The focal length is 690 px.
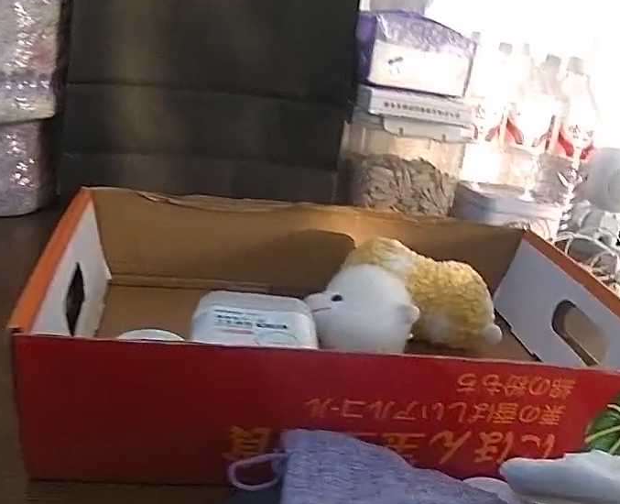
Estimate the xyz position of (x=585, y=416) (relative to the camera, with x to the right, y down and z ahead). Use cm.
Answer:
(13.2, 7.2, 29.9)

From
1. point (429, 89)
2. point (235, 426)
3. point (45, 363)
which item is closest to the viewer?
point (45, 363)

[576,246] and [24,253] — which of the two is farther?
[576,246]

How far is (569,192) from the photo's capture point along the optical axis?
78.5cm

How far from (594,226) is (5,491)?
0.738 m

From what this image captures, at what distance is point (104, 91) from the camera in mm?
591

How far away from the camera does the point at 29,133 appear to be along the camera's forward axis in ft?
1.967

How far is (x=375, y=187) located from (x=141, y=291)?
276mm

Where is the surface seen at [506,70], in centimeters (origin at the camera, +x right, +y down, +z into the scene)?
(22.1, -21.3, 74.0)

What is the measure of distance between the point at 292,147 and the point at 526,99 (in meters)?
0.298

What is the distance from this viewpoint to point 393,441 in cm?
28.5

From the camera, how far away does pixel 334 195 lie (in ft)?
2.153

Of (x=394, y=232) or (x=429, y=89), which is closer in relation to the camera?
(x=394, y=232)

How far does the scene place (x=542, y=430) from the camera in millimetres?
298

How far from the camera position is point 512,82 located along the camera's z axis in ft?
2.448

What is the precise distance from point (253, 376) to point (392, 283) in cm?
17.0

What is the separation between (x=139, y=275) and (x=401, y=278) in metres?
0.184

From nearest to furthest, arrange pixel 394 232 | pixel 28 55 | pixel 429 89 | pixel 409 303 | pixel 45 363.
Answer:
1. pixel 45 363
2. pixel 409 303
3. pixel 394 232
4. pixel 28 55
5. pixel 429 89

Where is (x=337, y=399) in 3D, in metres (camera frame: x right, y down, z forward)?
(0.011, 0.059, 0.272)

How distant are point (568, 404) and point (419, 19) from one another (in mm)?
413

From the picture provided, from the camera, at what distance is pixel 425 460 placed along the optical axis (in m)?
0.292

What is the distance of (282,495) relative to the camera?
23.6 cm
